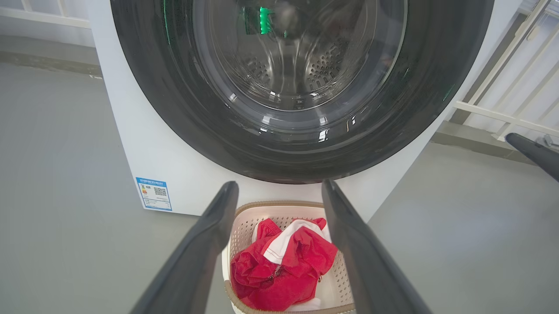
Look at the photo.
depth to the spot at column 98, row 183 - 529 mm.
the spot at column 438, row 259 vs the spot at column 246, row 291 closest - The spot at column 246, row 291.
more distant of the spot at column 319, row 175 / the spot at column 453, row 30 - The spot at column 319, row 175.
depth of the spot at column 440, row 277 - 592 mm.
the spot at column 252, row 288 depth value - 415 mm.
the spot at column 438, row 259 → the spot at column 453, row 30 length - 664 mm.
